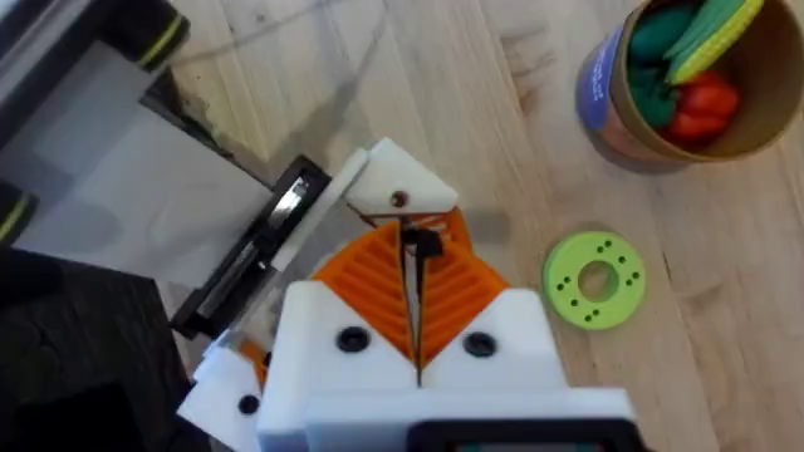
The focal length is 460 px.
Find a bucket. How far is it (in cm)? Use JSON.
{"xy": [760, 64], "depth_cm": 36.1}
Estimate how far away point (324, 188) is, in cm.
22.3
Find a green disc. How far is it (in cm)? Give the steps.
Position in the image: (601, 249)
Edge pixels: (543, 281), (645, 281)
Apparent size = 645 − 543 = 102 px
Actual size ≈ 9.1 cm
Distance from the camera = focal length × actual size / apparent size = 460 × 9.1 / 102 = 41.0 cm
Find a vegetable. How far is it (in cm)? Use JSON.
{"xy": [707, 102], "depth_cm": 35.9}
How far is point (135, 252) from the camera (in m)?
0.169
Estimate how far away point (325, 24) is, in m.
0.408
